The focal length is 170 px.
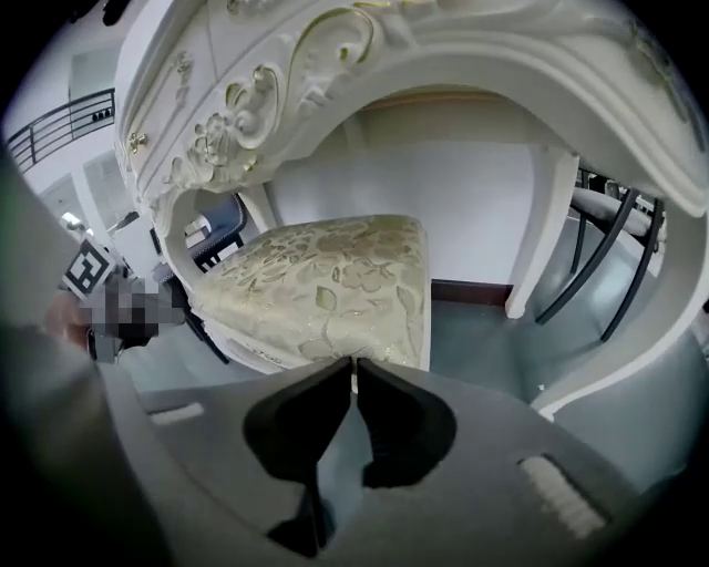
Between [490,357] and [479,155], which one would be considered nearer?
[479,155]

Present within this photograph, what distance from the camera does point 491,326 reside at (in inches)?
19.01

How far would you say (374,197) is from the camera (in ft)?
1.552

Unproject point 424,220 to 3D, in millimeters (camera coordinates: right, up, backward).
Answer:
(207, 180, -465)

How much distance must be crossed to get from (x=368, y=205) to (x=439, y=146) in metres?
0.258

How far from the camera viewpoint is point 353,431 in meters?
0.364

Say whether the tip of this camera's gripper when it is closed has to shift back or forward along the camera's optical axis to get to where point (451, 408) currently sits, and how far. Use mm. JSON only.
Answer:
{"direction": "back", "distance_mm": 56}

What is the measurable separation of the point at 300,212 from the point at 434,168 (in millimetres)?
474

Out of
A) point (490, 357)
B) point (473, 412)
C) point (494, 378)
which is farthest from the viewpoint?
point (490, 357)

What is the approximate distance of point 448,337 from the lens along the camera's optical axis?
1.639 feet

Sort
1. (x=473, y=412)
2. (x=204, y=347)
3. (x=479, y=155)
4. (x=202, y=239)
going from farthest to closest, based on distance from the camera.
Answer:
(x=204, y=347)
(x=202, y=239)
(x=479, y=155)
(x=473, y=412)

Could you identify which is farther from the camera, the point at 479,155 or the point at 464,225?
the point at 464,225

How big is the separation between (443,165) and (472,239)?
23.2 cm

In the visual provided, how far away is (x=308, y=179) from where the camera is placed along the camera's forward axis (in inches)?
19.59

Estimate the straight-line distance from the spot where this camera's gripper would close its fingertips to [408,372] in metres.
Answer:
0.043

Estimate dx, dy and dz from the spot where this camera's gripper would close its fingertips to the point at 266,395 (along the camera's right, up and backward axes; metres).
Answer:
(-0.030, 0.005, 0.049)

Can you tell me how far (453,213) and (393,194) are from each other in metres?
0.179

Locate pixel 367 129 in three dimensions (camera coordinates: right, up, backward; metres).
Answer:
(0.030, 0.395, -0.347)

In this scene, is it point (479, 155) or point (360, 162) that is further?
point (360, 162)

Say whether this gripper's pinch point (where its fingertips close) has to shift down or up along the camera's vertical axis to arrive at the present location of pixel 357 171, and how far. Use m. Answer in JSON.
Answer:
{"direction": "up", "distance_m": 0.372}

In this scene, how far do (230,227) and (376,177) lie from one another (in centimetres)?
56.1

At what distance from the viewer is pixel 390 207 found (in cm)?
47.6

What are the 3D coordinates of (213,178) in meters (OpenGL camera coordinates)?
(-0.125, 0.090, -0.107)

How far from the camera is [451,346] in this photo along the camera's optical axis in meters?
0.475

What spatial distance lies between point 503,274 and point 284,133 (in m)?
0.669

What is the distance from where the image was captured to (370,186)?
45.5cm

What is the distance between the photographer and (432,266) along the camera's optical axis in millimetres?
553
